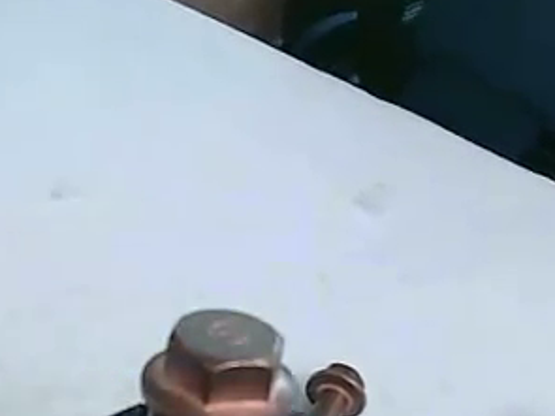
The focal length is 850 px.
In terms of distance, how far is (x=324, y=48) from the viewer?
2.398 feet

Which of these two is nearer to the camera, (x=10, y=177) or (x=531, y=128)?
(x=10, y=177)

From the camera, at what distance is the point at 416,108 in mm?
487

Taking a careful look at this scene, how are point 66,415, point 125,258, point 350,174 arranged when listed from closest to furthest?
point 66,415 < point 125,258 < point 350,174

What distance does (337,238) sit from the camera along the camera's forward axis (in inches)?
13.56

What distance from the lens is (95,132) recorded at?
365mm

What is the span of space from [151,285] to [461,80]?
243 millimetres

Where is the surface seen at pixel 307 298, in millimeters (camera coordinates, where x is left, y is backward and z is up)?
(-11, -309, -33)

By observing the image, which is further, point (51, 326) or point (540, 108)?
point (540, 108)

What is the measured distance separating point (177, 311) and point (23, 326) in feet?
0.169

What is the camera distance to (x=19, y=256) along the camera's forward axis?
29.0cm

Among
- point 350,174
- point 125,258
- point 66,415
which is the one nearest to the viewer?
point 66,415

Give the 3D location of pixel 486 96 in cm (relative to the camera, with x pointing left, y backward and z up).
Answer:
(-11.0, -46.3, 5.8)

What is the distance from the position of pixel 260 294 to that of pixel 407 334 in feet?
0.181

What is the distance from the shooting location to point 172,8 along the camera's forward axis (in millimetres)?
487

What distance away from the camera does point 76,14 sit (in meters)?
0.451

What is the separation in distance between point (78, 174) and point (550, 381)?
0.196 metres

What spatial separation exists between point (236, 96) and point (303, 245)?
4.53 inches

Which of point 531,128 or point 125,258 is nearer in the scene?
point 125,258

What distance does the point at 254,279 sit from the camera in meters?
0.310

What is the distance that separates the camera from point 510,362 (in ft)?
1.007

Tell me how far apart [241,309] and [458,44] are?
233 mm

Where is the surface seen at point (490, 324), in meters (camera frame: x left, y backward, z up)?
(-0.081, -0.322, -0.044)
